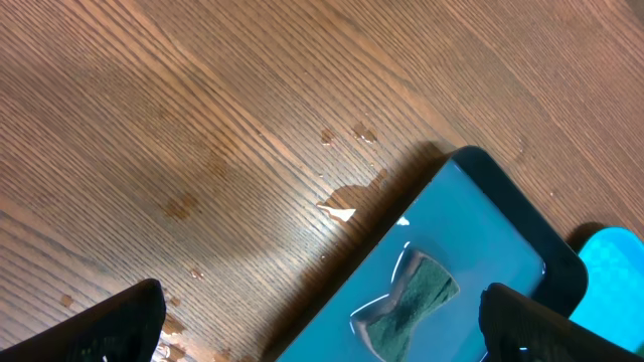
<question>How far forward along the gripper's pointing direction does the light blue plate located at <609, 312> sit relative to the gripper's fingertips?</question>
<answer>Close to 7.2 in.</answer>
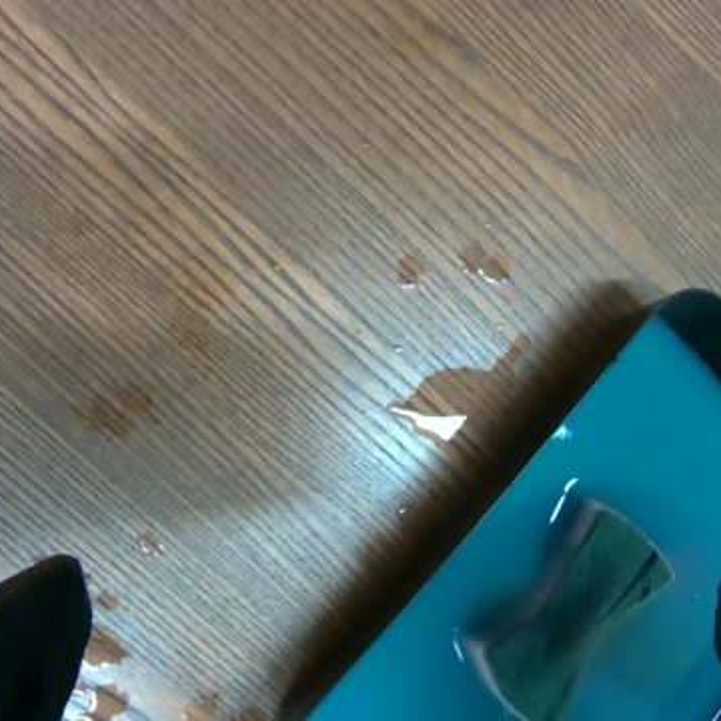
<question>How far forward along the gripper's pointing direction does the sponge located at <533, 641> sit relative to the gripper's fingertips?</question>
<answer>Close to 4.7 in.</answer>
